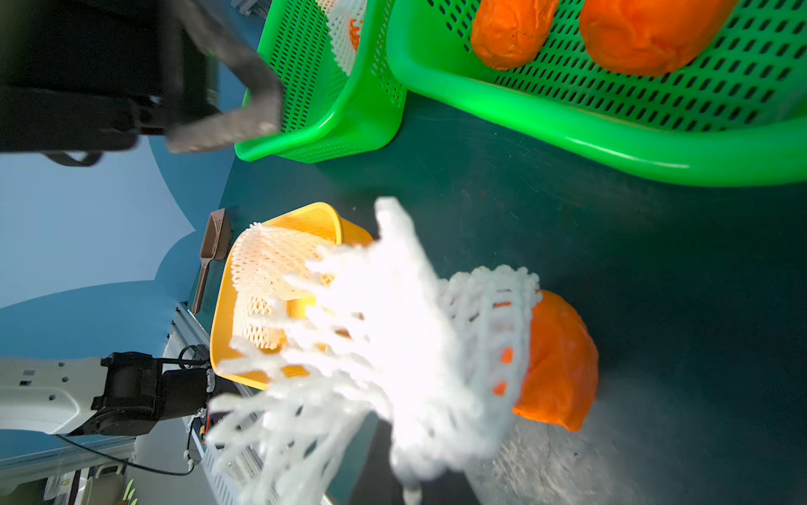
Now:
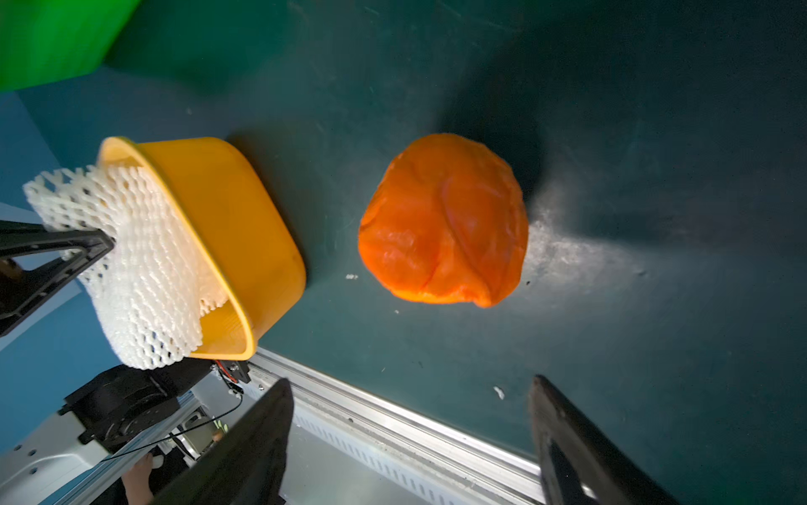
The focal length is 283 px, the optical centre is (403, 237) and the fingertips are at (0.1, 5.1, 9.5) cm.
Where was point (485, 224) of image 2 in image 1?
[580, 351]
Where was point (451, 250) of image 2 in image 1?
[557, 354]
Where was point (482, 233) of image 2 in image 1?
[577, 355]
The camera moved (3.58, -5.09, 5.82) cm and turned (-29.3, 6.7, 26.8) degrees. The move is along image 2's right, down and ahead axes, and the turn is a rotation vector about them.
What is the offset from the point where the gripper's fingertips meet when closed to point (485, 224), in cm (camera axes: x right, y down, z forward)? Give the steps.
Match in image 1: (580, 351)
Lens distortion: small, but non-square pixels can throw off triangulation
Depth by eye ≈ 9.2 cm
Right of the camera = (x − centre x) × depth / focal length = (485 − 403) × 9.2 / 283 = 2.7 cm
Down from the camera = (y − centre y) × depth / focal length = (224 − 237) × 9.2 / 283 = -0.4 cm
Offset = (right, down, depth) − fingertips = (2.7, -0.4, 9.2) − (0.1, 5.1, 9.5) = (2.6, -5.5, -0.3) cm
Is that point where the fingertips would close? no
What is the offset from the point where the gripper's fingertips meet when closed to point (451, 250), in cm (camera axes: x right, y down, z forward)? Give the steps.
Match in image 1: (557, 354)
Lens distortion: small, but non-square pixels can throw off triangulation
Depth by eye ≈ 9.1 cm
Right of the camera = (x − centre x) × depth / focal length = (451 − 403) × 9.1 / 283 = 1.5 cm
Down from the camera = (y − centre y) × depth / focal length = (250 − 237) × 9.1 / 283 = 0.4 cm
Offset = (right, down, depth) − fingertips = (1.5, 0.4, 9.1) − (0.1, 5.1, 9.5) = (1.4, -4.7, -0.4) cm
Is that point where the fingertips would close? no
